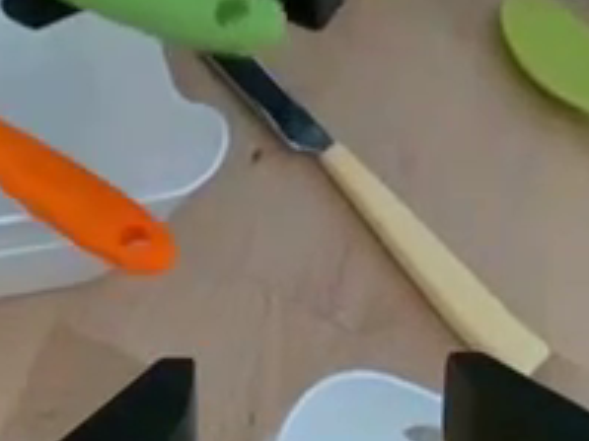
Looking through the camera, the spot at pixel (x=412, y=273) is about 0.363 meters away.
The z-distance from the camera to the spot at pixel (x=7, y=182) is 0.228 meters.
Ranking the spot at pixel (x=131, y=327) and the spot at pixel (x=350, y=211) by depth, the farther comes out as the spot at pixel (x=350, y=211).
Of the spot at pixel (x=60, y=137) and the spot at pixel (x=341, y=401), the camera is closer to the spot at pixel (x=341, y=401).
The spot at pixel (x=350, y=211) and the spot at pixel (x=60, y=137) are 0.113 meters apart.
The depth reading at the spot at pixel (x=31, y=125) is 0.332 meters.
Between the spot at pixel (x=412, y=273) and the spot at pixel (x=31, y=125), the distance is 0.150 meters.
